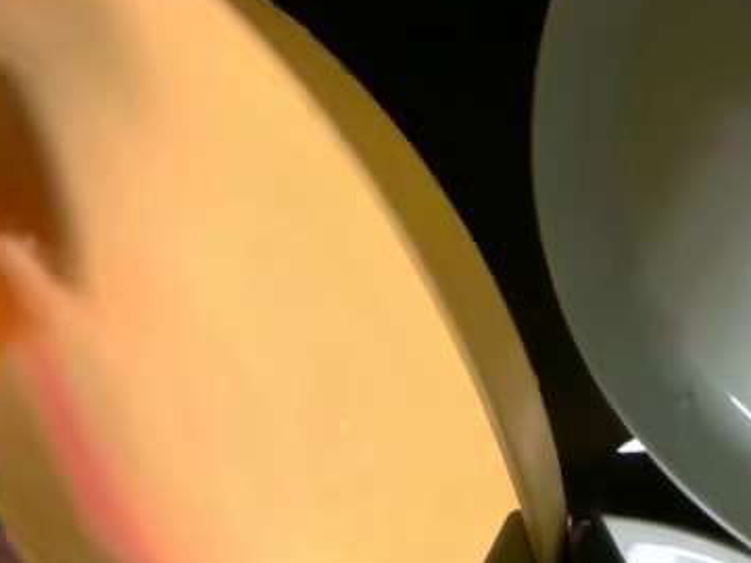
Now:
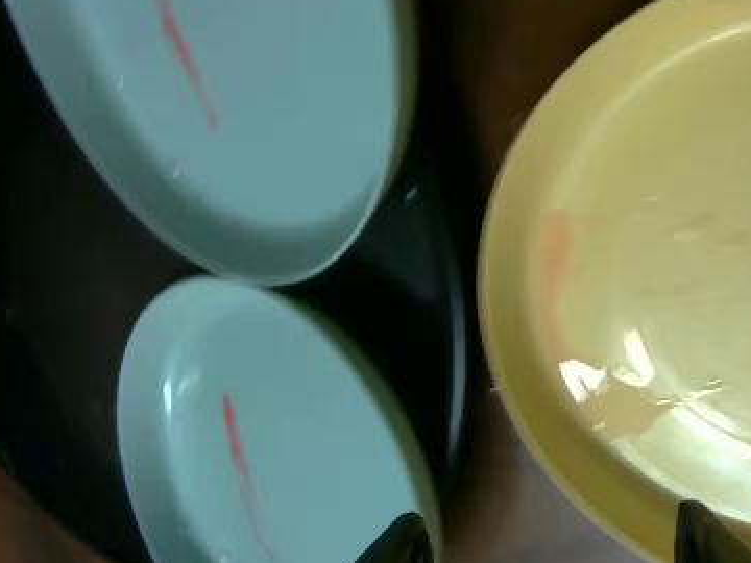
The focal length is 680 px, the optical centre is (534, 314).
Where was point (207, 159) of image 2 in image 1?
[746, 350]
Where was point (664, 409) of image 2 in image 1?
out of view
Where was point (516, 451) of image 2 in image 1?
out of view
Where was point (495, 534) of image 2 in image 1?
out of view
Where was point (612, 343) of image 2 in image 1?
out of view
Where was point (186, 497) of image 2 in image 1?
out of view
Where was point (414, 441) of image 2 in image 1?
out of view
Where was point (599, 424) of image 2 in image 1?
out of view
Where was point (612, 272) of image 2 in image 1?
out of view
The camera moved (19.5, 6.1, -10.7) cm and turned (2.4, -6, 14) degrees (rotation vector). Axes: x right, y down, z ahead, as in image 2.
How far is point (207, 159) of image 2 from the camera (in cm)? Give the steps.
In image 1: (746, 350)
Lens distortion: small
Corrected for the turn = (746, 350) rotated by (-2.4, 6, -14) degrees = (833, 317)
Disparity in x = 833 − 207 = 626 px
Pixels from centre = 833 − 534 = 299 px
Depth = (focal length × move right − pixels from centre × move ahead) ÷ disparity = (680 × 19.5 − 299 × (-10.7)) ÷ 626 = (13260 − (-3199.3)) ÷ 626 = 16459.3 ÷ 626 = 26.3 cm
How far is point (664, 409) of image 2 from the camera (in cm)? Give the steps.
In image 1: out of view, so can't triangulate
Estimated depth ≈ 21.9 cm
